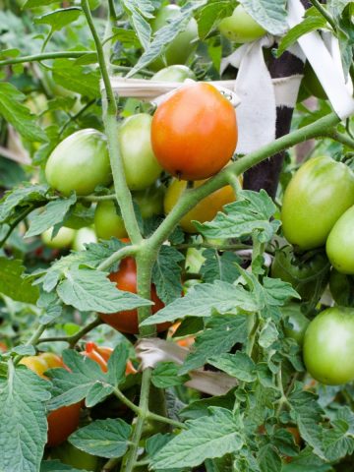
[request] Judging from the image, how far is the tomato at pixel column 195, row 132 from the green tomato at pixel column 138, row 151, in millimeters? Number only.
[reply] 66
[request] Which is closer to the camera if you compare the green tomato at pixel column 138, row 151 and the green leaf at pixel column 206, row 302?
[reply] green leaf
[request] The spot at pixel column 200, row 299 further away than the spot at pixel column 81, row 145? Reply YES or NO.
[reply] NO.
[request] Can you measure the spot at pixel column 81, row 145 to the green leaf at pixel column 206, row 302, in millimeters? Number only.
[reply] 224
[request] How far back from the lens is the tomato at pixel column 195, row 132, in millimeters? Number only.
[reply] 766
